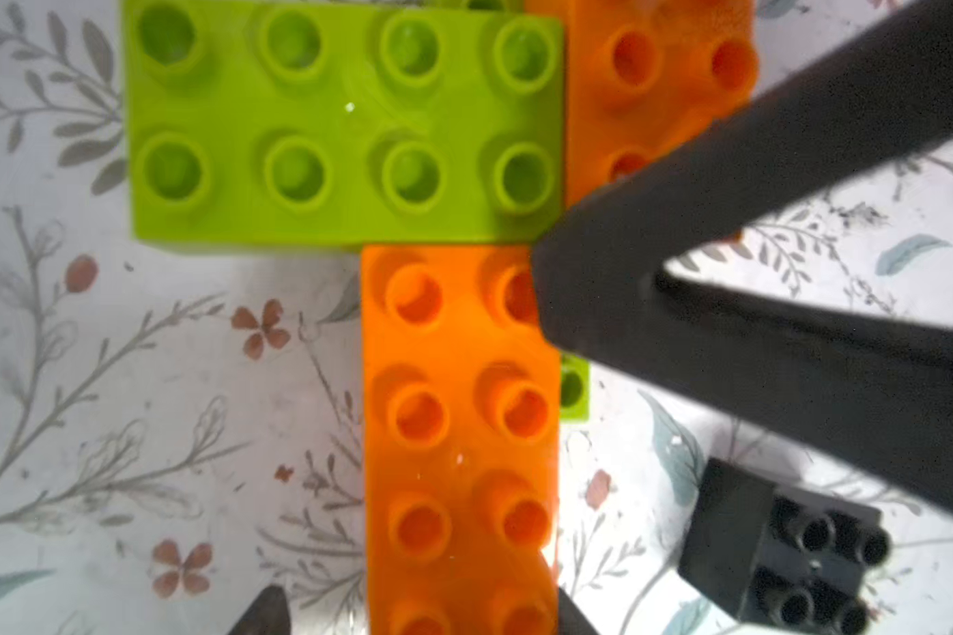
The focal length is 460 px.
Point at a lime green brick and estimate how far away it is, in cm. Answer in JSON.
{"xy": [324, 124], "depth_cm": 6.4}
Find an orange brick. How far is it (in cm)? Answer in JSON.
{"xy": [652, 7], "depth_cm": 6.7}
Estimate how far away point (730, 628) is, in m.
0.121
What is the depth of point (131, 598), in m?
0.100
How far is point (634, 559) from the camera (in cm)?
11.5
